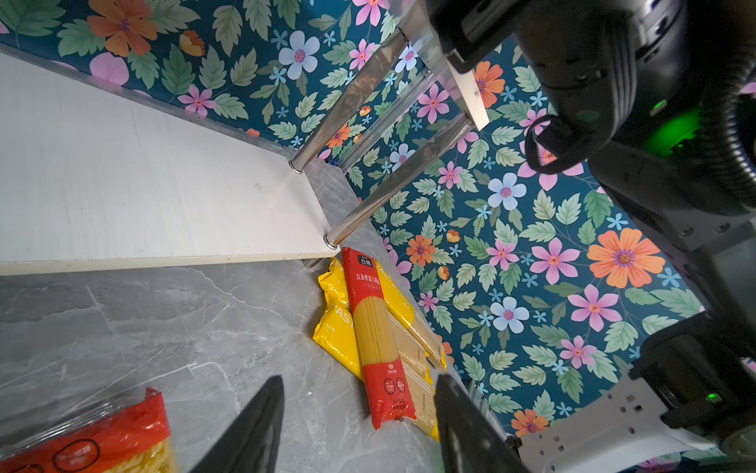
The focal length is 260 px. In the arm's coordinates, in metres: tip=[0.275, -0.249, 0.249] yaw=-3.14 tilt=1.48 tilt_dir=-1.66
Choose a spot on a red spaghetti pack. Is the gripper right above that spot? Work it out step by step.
Red spaghetti pack: pixel (374, 327)
Going straight down, the gripper lands: below the image
Gap right in the image ~ 0.209 m
Gap up in the image ~ 0.245 m
Image right, in the arm's axes = (cos(yaw), sin(yaw)) = (cos(-3.14), sin(-3.14)) = (-1.000, -0.002)
Image up, in the arm's axes = (-sin(yaw), cos(yaw)) = (0.002, -1.000)
Move = gap right * image right + gap up * image up = 0.209 * (-1.000, -0.002) + 0.245 * (0.002, -1.000) = (-0.209, -0.245) m
New position = tip + move = (0.275, -0.249) + (-0.209, -0.245) = (0.066, -0.494) m
Length of the move = sqrt((-0.209)**2 + (-0.245)**2) = 0.322 m
Lined up (within 0.02 m)? 0.322 >= 0.02, so no
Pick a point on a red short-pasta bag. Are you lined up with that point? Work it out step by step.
Red short-pasta bag: pixel (102, 442)
Going straight down, the gripper lands: below the image
Gap right in the image ~ -0.047 m
Gap up in the image ~ 0.025 m
Image right, in the arm's axes = (cos(yaw), sin(yaw)) = (cos(-3.14), sin(-3.14)) = (-1.000, -0.002)
Image up, in the arm's axes = (-sin(yaw), cos(yaw)) = (0.002, -1.000)
Move = gap right * image right + gap up * image up = -0.047 * (-1.000, -0.002) + 0.025 * (0.002, -1.000) = (0.047, -0.025) m
New position = tip + move = (0.275, -0.249) + (0.047, -0.025) = (0.322, -0.274) m
Length of the move = sqrt(0.047**2 + (-0.025)**2) = 0.053 m
Lined up (within 0.02 m)? 0.053 >= 0.02, so no
